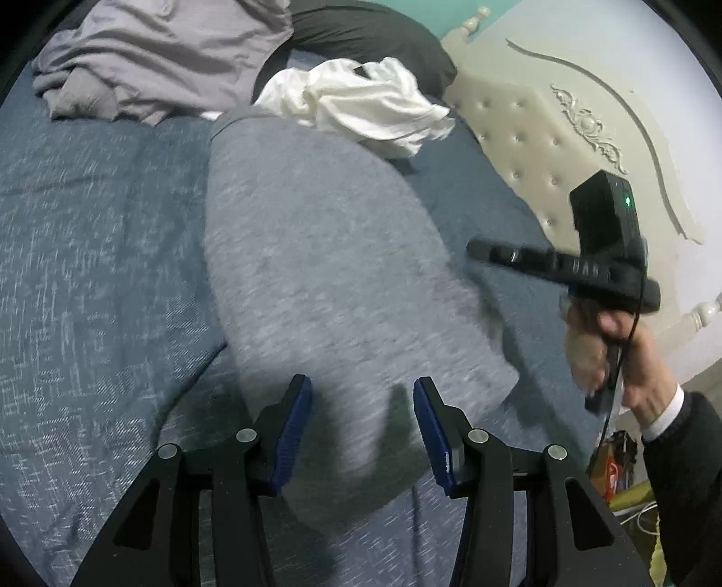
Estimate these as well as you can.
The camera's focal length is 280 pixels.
At what distance from the camera does the spot at pixel column 196, row 107 appear? 21.7 cm
In this picture, how far from the camera is the spot at pixel column 557, row 301? 51.1 cm
Distance of the spot at pixel column 190, row 352 from the lens? 14.6 cm
what is distance of the spot at pixel column 350, row 235 to the camera 19.4 cm
distance camera the spot at pixel column 291, row 299 14.9 cm
At what distance from the camera does the spot at pixel column 438, row 302 appear? 20.3 cm
